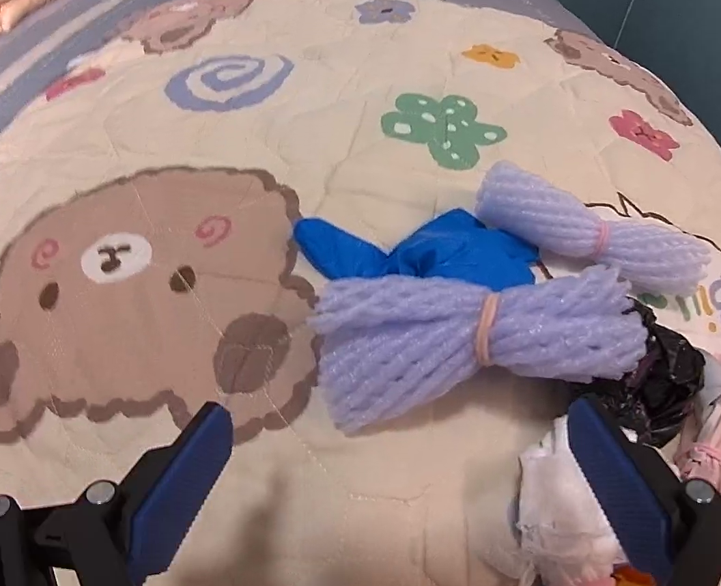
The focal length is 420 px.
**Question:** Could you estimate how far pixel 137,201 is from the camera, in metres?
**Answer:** About 0.241 metres from the camera.

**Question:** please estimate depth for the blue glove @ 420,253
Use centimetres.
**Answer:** Roughly 20.0 centimetres.

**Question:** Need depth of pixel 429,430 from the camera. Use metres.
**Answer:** Roughly 0.173 metres from the viewpoint.

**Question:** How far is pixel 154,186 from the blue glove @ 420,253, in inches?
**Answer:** Just about 7.1 inches.

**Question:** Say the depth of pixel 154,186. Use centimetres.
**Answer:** Somewhere near 24.8 centimetres.

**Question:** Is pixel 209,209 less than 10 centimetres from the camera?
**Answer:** nope

